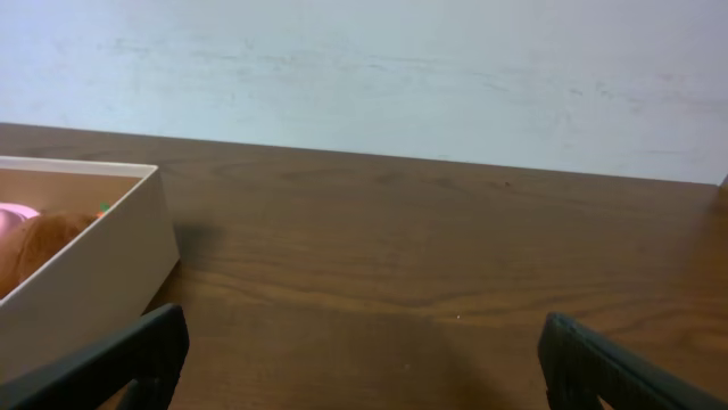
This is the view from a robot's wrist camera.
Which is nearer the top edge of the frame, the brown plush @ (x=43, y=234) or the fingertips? The brown plush @ (x=43, y=234) is closer to the top edge than the fingertips.
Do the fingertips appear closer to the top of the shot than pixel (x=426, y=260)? No.
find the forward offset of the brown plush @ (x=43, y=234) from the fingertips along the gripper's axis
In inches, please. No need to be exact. Only counting the approach direction, the brown plush @ (x=43, y=234) is forward of the fingertip plane by 6 in.
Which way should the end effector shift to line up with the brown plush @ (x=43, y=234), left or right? To center on the brown plush @ (x=43, y=234), the arm must translate left.
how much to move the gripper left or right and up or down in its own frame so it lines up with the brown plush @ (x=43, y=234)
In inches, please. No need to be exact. In the tool frame, pointing the fingers straight at the brown plush @ (x=43, y=234) calls for a shift of 8 in left and 2 in down.
